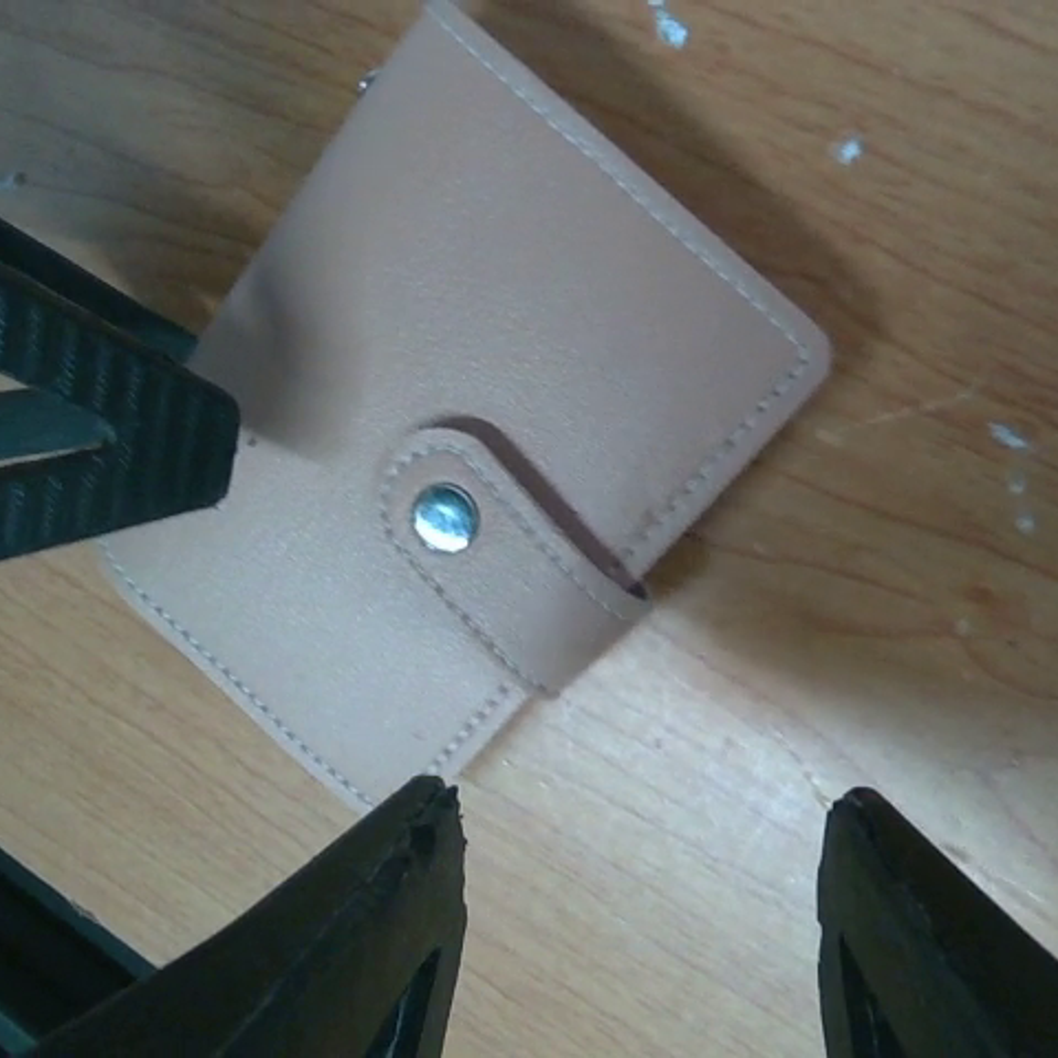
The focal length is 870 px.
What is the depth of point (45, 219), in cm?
16.2
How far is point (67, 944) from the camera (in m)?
0.193
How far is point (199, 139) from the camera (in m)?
0.150
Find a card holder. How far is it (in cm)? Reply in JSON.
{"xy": [494, 358], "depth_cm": 11.9}
